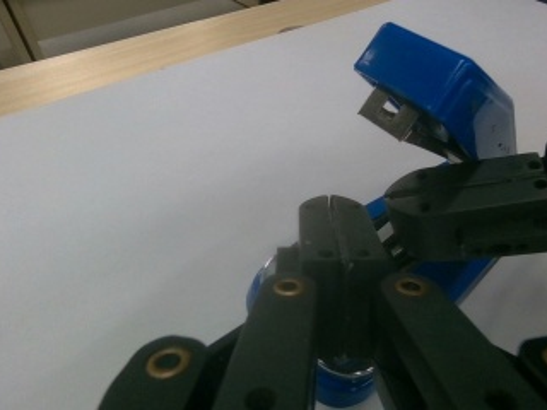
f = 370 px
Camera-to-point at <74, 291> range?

The camera is 5.7 in from the point at <74, 291>.

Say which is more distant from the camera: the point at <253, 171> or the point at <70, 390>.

The point at <253, 171> is deeper.

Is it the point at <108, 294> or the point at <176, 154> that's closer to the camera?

The point at <108, 294> sits closer.

